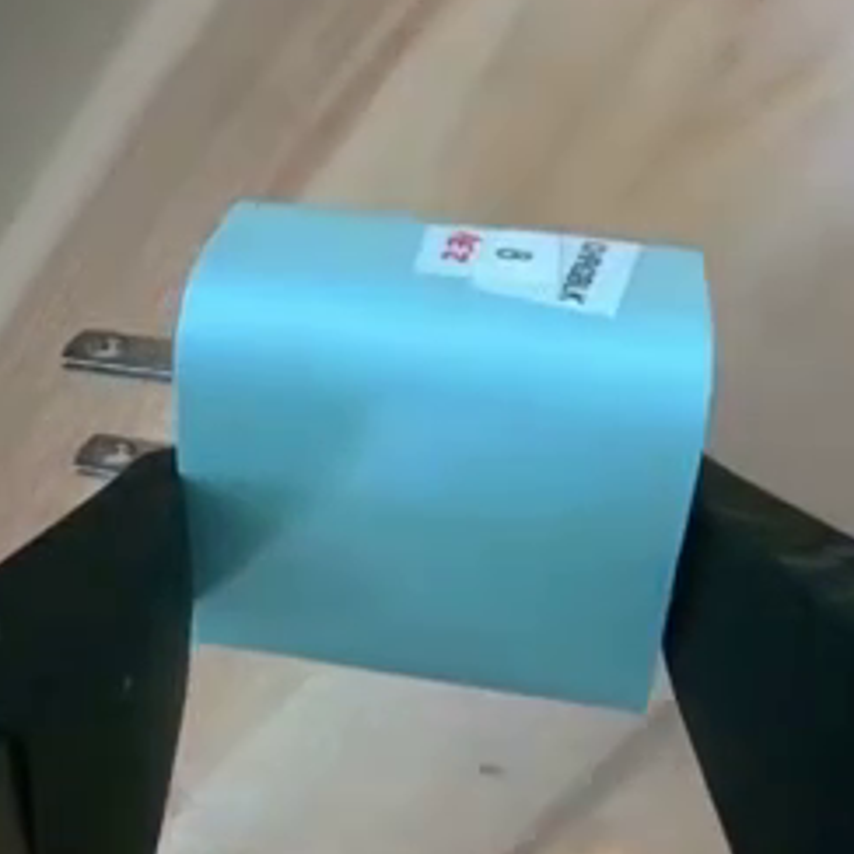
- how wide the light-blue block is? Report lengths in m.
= 0.042
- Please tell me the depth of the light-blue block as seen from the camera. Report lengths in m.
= 0.092
